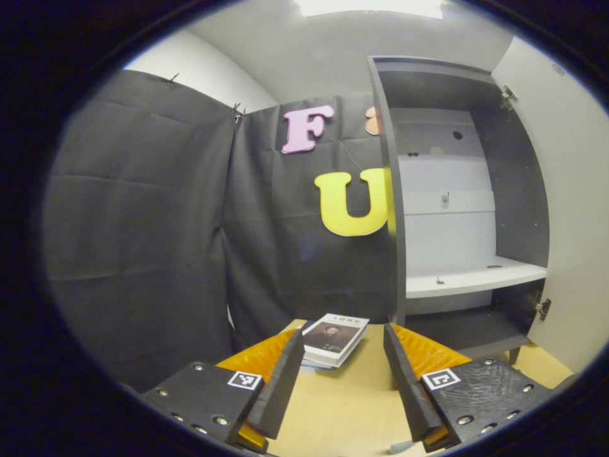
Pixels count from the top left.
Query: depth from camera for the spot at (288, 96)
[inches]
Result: 87.1 in
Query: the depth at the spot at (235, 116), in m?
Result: 1.138 m
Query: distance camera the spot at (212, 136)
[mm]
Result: 977 mm
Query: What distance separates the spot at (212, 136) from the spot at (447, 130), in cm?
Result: 117.0 cm
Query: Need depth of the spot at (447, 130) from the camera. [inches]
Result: 21.0 in
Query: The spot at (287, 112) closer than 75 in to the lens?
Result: Yes
